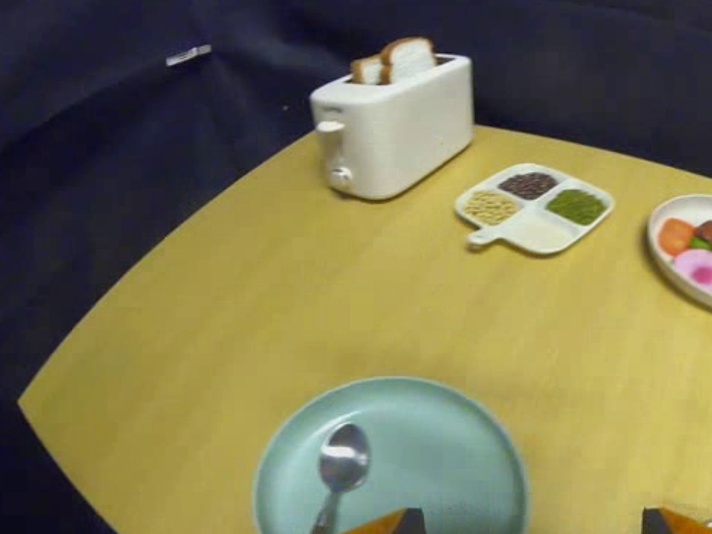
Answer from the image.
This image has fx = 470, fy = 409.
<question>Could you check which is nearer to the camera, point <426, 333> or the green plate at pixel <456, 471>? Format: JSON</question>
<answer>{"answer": "green plate at pixel <456, 471>"}</answer>
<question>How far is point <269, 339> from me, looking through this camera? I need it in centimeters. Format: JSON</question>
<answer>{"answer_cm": 47.9}</answer>
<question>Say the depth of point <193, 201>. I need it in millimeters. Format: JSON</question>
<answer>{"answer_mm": 1195}</answer>
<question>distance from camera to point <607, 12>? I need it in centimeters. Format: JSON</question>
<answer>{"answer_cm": 53.1}</answer>
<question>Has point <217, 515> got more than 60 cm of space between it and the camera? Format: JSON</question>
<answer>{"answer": false}</answer>
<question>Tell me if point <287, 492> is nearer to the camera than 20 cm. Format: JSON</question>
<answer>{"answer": false}</answer>
